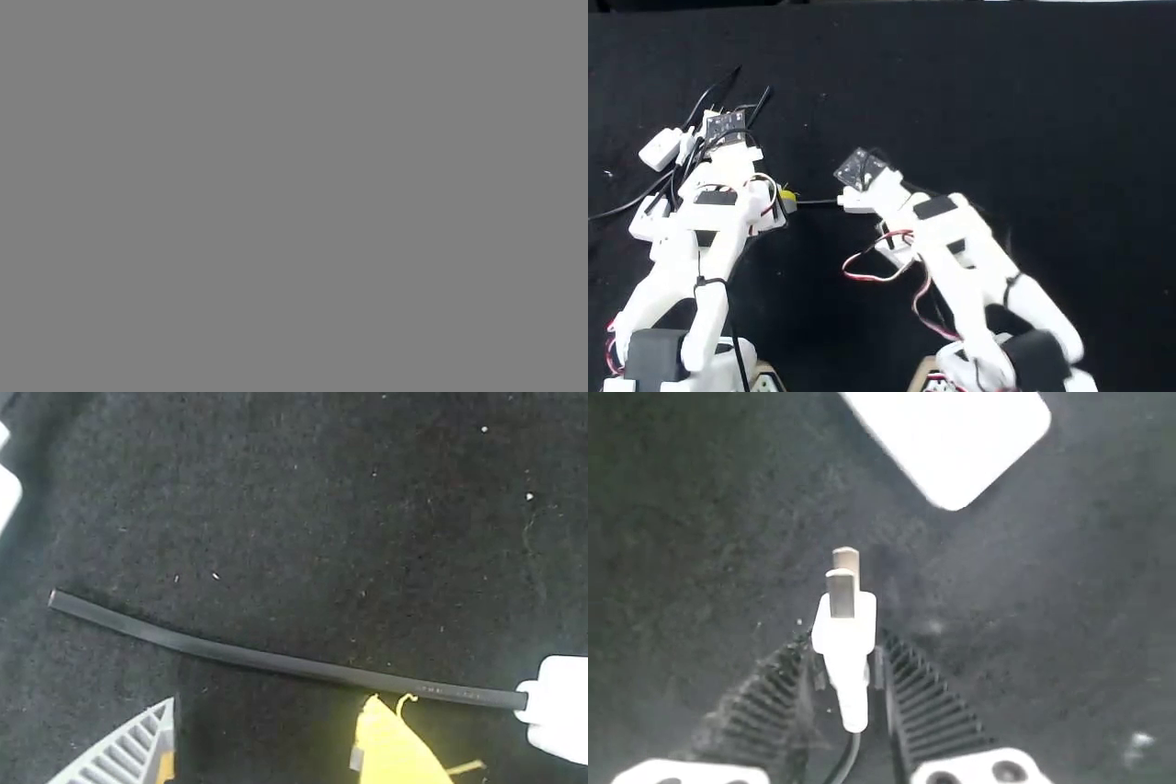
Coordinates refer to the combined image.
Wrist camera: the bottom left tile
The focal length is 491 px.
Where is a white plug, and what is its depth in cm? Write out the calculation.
Location: (559, 711)
Edge pixels: (551, 655), (551, 754)
Span in pixels = 754 - 655 = 99 px
Actual span ≈ 2.8 cm
Distance from the camera = focal length · actual span / span in pixels = 491 · 2.8 / 99 = 13.9 cm
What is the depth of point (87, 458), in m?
0.127
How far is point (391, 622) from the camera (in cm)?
14.1
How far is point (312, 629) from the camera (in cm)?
13.8
